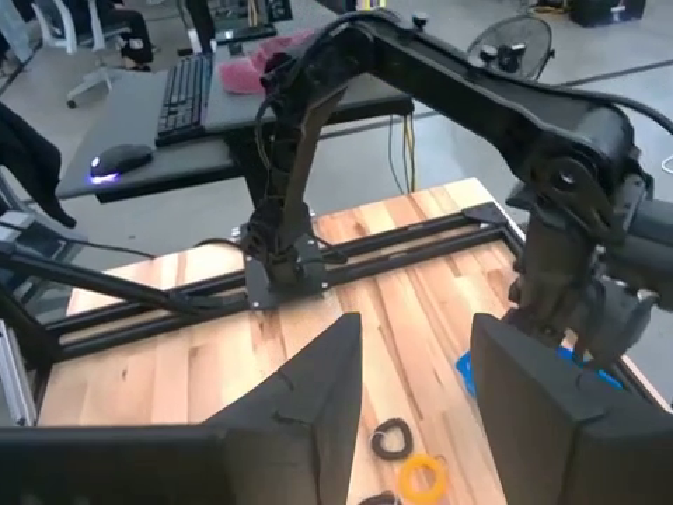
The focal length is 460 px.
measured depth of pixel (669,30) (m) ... 3.471
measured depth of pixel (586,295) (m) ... 0.377
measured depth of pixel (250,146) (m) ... 0.939
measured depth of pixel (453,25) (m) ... 4.131
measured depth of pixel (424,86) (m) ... 0.350
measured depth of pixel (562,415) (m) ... 0.062
